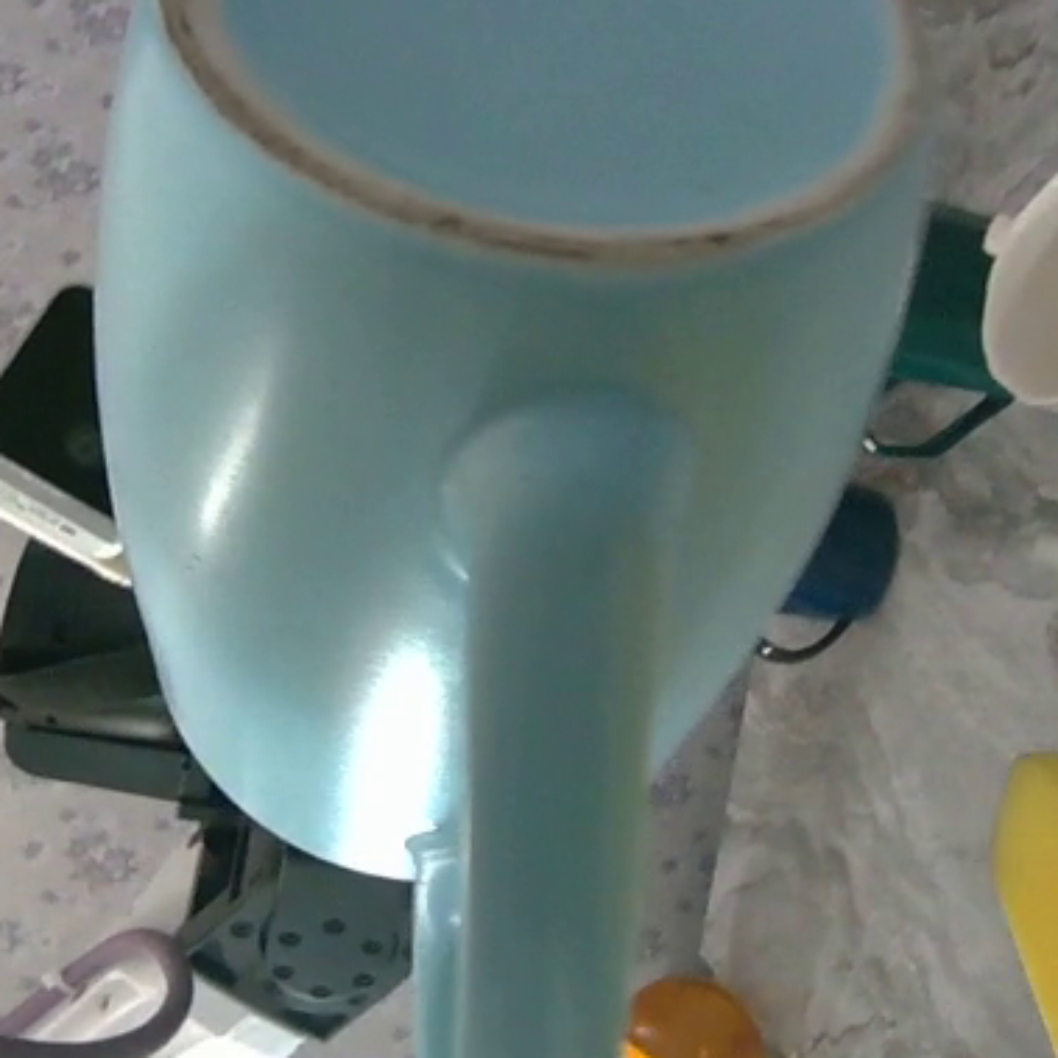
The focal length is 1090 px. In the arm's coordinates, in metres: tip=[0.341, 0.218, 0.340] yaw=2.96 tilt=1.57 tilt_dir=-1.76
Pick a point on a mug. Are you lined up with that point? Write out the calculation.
Mug: pixel (389, 375)
Going straight down, the gripper lands: right of the image
Error right in the image ≈ 0.040 m (as if seen from straight overhead; perspective puts the point's pixel left of the landing spot)
Error up in the image ≈ -0.005 m
Image right, in the arm's axes = (cos(yaw), sin(yaw)) = (cos(2.96), sin(2.96)) = (-0.984, 0.181)
Image up, in the arm's axes = (-sin(yaw), cos(yaw)) = (-0.181, -0.984)
Move = error right × image right + error up × image up = 0.040 × (-0.984, 0.181) + (-0.005) × (-0.181, -0.984) = (-0.038, 0.012) m
Goal = tip + move = (0.341, 0.218) + (-0.038, 0.012) = (0.303, 0.230) m
Distance to move = √((-0.038)² + 0.012²) = 0.040 m
Lined up (within 0.02 m)? 0.040 ≥ 0.02, so no
